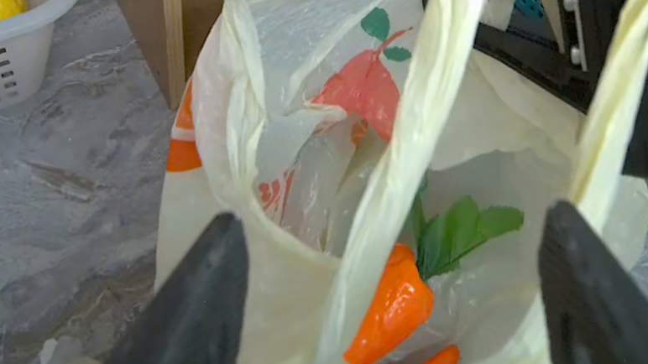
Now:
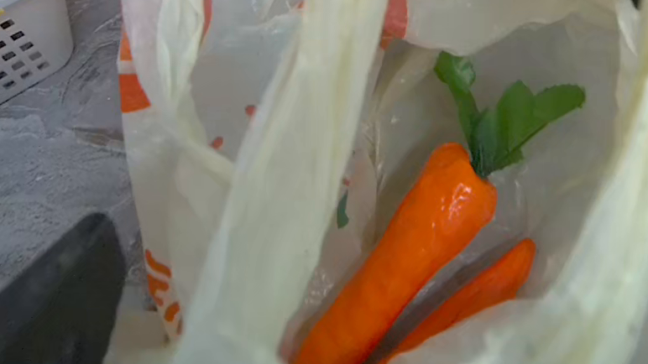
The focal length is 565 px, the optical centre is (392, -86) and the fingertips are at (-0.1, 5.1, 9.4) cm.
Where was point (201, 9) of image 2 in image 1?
[263, 104]
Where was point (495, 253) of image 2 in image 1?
[423, 355]
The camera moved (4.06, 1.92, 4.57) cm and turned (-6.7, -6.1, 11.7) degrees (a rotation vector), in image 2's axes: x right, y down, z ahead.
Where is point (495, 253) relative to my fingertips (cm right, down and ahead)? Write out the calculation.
Match in image 1: (423, 355)
Lens distortion: small, but non-square pixels can throw off triangulation
Estimated depth ≈ 28.2 cm
Right of the camera ≈ 5.2 cm
Down from the camera ≈ 15.9 cm
From the fingertips = (right, down, depth) - fingertips = (5.2, 15.9, 28.2) - (-0.1, 5.1, 9.4) = (5.3, 10.8, 18.8) cm
Between the fingers? no
